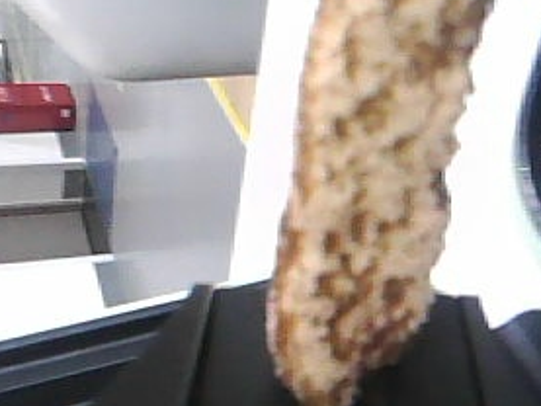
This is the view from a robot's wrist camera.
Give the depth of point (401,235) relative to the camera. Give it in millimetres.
90 mm
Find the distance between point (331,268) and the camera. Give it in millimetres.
91 mm
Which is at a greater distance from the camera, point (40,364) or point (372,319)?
point (40,364)
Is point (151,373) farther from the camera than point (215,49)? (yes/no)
no
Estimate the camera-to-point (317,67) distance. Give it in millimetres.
84 mm
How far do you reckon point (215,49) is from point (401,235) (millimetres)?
1019 mm
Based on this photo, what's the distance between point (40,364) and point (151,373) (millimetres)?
131 mm
